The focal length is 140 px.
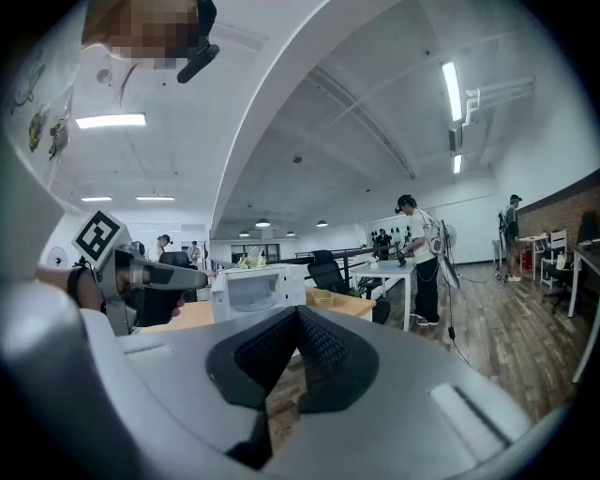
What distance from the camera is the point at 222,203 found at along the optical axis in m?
2.624

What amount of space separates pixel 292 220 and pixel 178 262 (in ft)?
14.554

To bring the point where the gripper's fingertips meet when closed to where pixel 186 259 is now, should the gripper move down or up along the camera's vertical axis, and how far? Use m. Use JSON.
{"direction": "down", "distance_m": 0.188}

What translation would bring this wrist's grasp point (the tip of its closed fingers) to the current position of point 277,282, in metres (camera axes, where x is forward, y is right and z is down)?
(0.696, -0.127, 0.213)

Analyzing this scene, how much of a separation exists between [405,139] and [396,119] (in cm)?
72.5

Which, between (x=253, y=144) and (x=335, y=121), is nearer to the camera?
(x=253, y=144)

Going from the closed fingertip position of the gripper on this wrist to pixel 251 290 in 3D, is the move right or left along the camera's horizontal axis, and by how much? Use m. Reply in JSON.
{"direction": "left", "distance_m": 0.320}

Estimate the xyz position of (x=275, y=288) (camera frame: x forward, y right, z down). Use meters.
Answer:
(0.826, -0.150, 0.310)

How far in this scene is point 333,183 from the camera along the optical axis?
166.17 inches

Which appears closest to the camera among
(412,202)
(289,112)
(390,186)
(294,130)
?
(412,202)

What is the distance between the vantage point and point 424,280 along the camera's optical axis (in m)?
1.308

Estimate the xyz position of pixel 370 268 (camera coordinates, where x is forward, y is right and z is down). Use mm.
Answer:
(1786, 963, 426)

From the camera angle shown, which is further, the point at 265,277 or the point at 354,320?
the point at 265,277

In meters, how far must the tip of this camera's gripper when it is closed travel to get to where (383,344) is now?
0.072

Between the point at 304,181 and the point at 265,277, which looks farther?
the point at 304,181

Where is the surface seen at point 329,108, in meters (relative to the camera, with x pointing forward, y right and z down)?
(1.839, 0.490, -2.140)

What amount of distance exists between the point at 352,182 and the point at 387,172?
1.173 meters

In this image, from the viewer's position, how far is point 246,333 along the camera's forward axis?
0.214ft

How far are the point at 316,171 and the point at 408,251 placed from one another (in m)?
2.976

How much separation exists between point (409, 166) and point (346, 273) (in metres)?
4.013

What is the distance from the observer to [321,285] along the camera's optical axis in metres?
1.411

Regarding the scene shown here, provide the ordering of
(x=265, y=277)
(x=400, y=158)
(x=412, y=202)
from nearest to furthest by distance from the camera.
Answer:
1. (x=265, y=277)
2. (x=412, y=202)
3. (x=400, y=158)

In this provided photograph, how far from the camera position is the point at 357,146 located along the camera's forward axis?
279.2 cm

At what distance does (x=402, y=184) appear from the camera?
429.4 cm

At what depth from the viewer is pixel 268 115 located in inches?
35.73

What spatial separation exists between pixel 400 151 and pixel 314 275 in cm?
378.9

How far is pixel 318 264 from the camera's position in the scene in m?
1.522
